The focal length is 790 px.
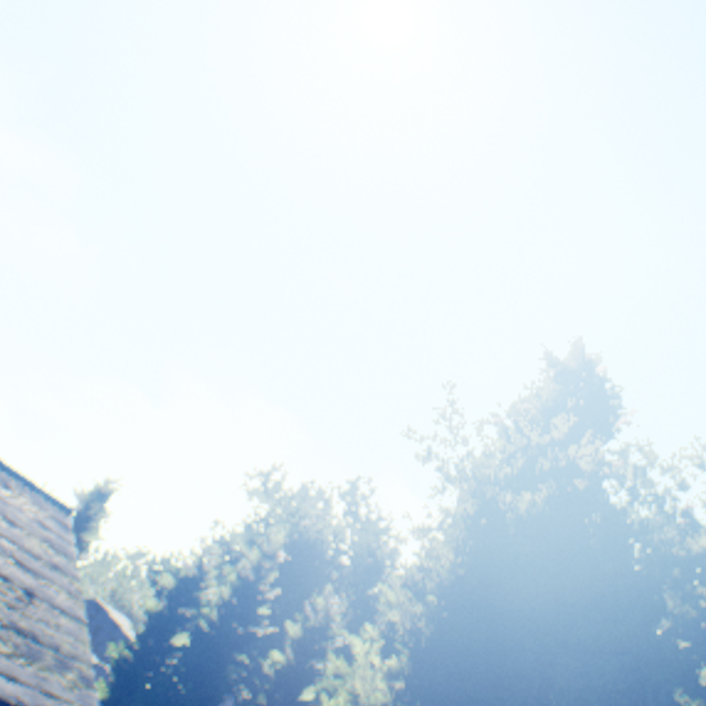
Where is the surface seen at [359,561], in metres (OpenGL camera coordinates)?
(1.59, -16.74, -69.75)

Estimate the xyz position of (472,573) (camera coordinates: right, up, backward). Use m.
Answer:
(5.37, -8.83, -33.65)

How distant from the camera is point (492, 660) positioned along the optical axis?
32164 mm

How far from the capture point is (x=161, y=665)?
52.1m

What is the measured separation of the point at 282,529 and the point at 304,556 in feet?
9.59

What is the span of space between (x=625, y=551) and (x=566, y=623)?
6.28m

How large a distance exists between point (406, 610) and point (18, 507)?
2400cm

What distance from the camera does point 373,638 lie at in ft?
146

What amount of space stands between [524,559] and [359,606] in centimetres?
4217

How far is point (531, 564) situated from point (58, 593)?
23.5 meters

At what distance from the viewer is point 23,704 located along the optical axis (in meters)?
10.4

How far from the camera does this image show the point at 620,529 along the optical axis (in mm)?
27169

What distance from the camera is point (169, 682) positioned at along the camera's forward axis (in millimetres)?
49222

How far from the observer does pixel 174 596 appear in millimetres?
53171

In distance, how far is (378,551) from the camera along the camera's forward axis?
245ft

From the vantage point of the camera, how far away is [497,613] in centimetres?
3170

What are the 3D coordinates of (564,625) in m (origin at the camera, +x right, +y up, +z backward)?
(8.86, -10.72, -32.46)

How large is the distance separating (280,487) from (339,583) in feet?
30.1
